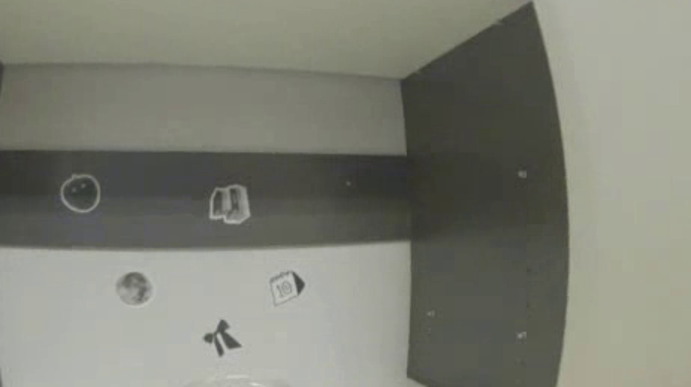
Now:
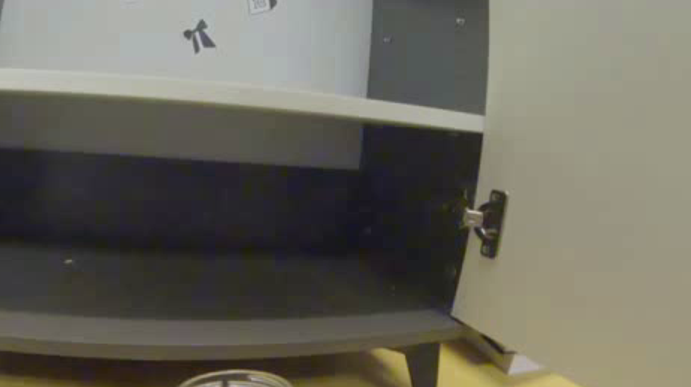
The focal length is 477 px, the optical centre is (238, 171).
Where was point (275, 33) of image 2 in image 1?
[306, 323]
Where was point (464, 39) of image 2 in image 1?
[531, 360]
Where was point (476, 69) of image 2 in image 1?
out of view
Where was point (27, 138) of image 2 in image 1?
out of view
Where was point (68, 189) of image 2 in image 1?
out of view
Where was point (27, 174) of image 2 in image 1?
out of view
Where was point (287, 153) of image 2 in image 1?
out of view
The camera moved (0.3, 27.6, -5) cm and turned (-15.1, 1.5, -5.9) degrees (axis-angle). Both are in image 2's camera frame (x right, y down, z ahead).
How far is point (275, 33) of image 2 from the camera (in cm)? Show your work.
Match in image 1: (306, 323)
Lens distortion: too large to triangulate
Estimated depth ≈ 63.2 cm
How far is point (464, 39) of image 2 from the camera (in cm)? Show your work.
Match in image 1: (531, 360)
Lens distortion: too large to triangulate
Estimated depth ≈ 43.6 cm
